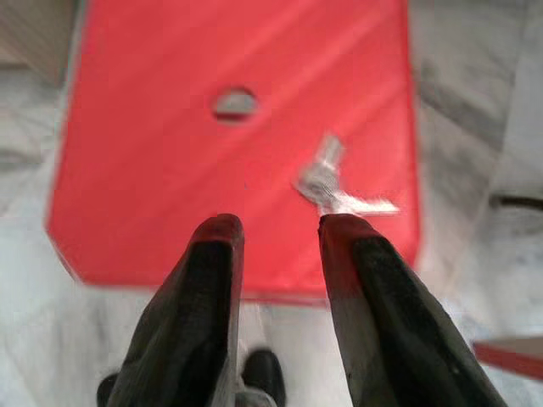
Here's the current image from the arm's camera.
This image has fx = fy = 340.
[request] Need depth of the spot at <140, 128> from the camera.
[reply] The spot at <140, 128> sits about 22.8 centimetres away.
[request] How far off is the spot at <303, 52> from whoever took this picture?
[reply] The spot at <303, 52> sits about 22.7 centimetres away.
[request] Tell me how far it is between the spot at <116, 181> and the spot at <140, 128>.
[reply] About 3.8 centimetres apart.
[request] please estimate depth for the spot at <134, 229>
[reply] I'd say 21.6 centimetres.
